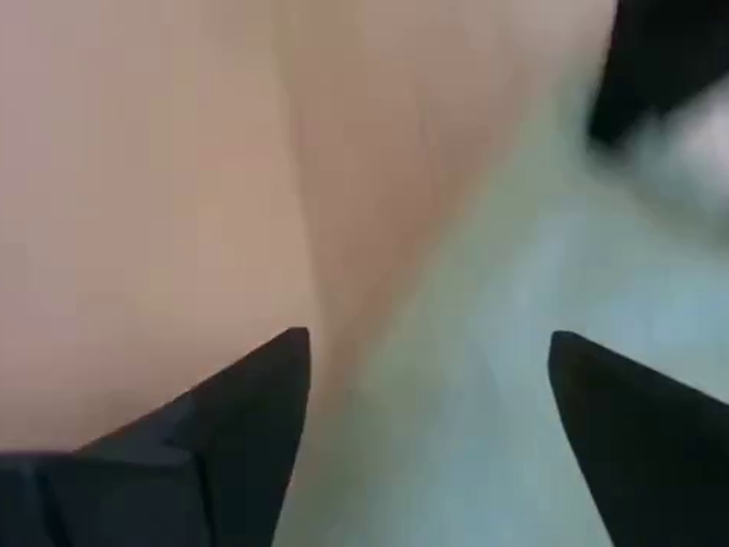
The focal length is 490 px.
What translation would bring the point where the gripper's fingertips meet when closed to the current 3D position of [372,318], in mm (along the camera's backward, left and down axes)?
(-42, 14, -5)

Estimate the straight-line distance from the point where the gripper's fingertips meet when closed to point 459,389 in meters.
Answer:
0.05

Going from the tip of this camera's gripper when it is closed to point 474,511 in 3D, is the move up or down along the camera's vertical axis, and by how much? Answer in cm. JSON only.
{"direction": "down", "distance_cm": 5.2}

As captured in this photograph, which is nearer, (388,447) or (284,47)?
(388,447)

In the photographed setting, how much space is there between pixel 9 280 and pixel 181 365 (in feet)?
0.14

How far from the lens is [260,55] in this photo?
0.16 meters

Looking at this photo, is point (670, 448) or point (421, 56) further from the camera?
point (421, 56)

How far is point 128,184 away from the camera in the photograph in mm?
137

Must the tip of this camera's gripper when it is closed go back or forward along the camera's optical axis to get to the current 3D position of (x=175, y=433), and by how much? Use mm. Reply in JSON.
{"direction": "back", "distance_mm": 46}

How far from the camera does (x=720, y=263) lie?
0.22m

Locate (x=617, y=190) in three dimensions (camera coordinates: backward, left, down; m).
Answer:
(-0.210, -0.112, -0.037)

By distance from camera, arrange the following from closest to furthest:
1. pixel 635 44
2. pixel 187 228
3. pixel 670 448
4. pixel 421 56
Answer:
1. pixel 670 448
2. pixel 187 228
3. pixel 635 44
4. pixel 421 56

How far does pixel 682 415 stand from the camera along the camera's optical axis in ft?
0.21

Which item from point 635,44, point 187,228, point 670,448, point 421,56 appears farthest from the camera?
point 421,56

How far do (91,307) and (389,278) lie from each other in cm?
8.2

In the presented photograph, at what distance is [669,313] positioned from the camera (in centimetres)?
20.0

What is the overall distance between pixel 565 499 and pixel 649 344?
75 mm

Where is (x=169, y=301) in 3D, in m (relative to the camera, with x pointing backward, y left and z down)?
(-0.132, 0.051, 0.007)

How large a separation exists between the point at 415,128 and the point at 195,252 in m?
0.09

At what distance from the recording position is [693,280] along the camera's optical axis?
0.696 feet

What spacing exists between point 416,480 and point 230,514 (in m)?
0.09

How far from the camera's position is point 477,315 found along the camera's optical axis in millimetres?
165

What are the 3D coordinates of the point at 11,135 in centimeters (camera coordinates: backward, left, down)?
(-13.0, 9.0, -3.5)

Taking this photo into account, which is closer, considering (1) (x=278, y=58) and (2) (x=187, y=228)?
(2) (x=187, y=228)

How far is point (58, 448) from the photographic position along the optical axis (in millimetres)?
113

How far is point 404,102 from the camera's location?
18.1 cm

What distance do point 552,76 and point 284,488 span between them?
0.676 feet
